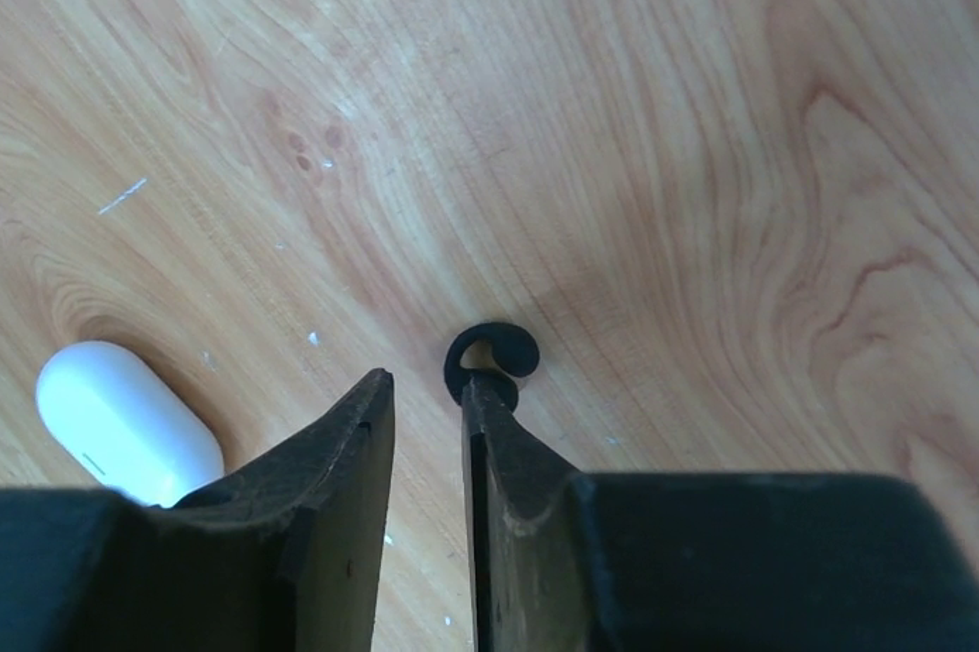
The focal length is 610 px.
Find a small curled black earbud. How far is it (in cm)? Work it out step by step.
Pixel: (512, 342)
Edges: (446, 359), (535, 369)
Span in the image = sqrt((535 - 446)^2 + (369 - 359)^2) = 90 px
True span ≈ 2.4 cm
Depth = focal length * true span / span in the image = 610 * 2.4 / 90 = 16.3 cm
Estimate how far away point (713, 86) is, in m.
0.127
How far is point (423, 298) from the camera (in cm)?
16.3
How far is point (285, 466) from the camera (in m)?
0.088
